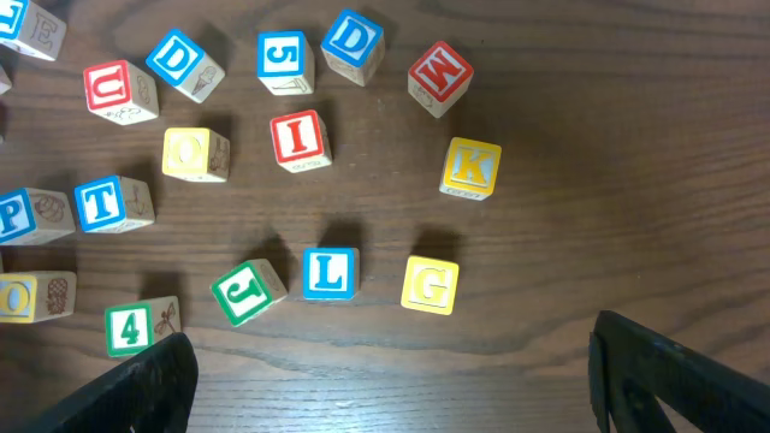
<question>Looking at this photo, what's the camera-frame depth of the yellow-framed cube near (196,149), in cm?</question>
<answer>24.5</answer>
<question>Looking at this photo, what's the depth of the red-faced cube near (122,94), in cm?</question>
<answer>25.1</answer>
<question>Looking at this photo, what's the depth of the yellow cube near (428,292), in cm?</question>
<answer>22.8</answer>
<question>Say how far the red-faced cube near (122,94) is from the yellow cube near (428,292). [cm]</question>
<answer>23.3</answer>
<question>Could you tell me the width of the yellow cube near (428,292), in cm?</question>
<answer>3.0</answer>
